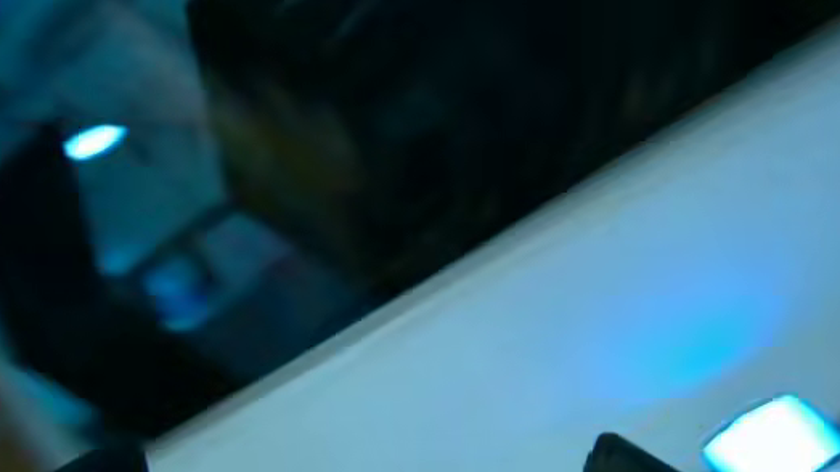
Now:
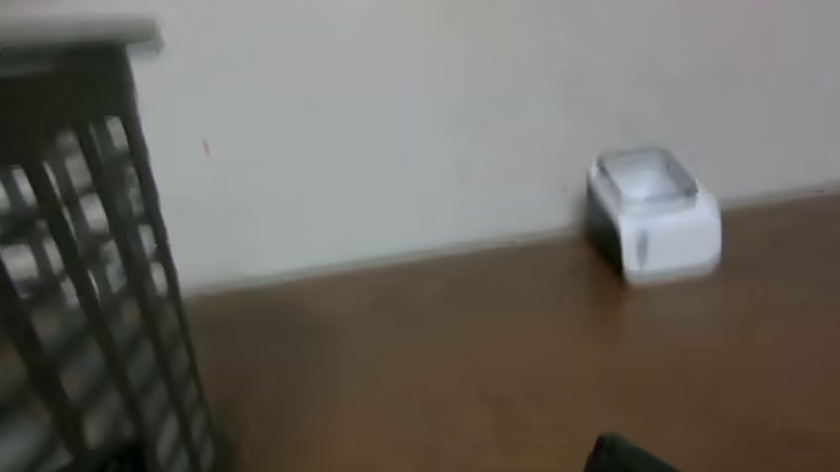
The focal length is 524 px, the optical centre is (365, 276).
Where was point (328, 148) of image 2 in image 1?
out of view
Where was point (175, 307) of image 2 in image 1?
out of view
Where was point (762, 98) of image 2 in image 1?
[776, 358]
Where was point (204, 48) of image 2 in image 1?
[288, 446]
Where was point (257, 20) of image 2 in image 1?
[325, 416]
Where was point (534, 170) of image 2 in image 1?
hidden
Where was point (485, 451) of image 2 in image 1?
out of view
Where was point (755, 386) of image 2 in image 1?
out of view
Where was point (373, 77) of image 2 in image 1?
[429, 432]
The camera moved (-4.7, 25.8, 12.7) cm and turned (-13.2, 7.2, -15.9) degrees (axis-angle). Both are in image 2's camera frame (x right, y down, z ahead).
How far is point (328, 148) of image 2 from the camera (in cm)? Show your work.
Same point in image 1: out of view, so can't triangulate
Depth ≈ 59.4 cm
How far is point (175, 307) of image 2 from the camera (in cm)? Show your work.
Same point in image 1: out of view, so can't triangulate
Depth ≈ 28.6 cm
